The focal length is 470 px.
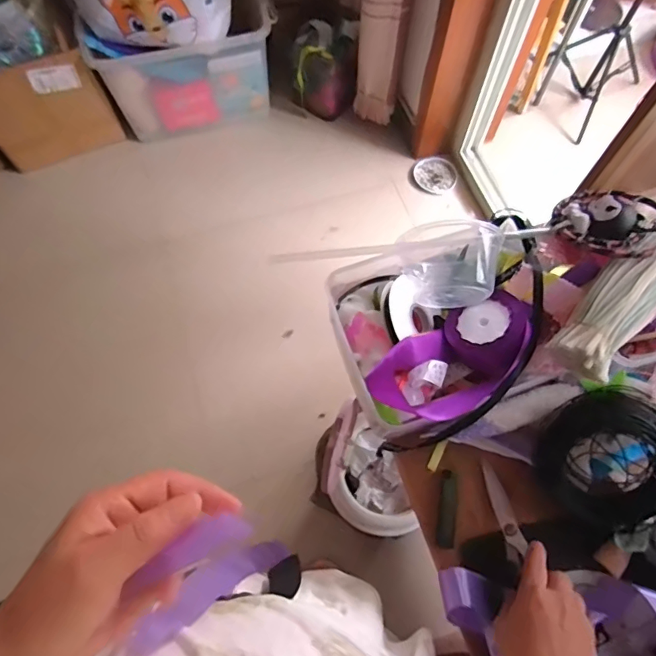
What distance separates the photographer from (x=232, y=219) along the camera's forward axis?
5.700 feet

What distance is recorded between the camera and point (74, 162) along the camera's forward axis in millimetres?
1596

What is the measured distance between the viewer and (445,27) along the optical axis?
119.0 centimetres

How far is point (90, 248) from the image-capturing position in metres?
1.724

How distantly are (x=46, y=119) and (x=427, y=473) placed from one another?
1.581 meters

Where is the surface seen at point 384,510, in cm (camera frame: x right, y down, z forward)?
(11.4, 36.7, 94.1)

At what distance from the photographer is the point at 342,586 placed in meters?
0.471

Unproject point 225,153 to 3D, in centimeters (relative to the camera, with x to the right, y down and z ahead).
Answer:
(-36.8, -62.6, 168.2)

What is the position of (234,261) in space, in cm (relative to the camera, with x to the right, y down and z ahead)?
(-35.1, -25.0, 175.3)

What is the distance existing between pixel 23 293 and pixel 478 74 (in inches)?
64.77

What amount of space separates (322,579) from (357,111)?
1.470 m

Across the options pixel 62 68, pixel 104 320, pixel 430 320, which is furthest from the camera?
pixel 104 320

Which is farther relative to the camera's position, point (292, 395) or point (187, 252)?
point (187, 252)

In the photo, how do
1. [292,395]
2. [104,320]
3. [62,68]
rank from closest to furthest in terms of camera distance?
[292,395] < [62,68] < [104,320]

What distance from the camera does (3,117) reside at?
140.6cm

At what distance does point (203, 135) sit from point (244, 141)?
14.2 cm

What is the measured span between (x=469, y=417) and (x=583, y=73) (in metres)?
1.700

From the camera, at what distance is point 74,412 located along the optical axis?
169.6 cm

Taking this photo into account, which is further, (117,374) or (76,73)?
(117,374)

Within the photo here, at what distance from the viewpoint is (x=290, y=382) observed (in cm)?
122.6

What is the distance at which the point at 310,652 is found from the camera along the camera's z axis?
29.8 cm

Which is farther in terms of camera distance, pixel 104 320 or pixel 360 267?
pixel 104 320

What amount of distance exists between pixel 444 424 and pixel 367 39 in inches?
49.16
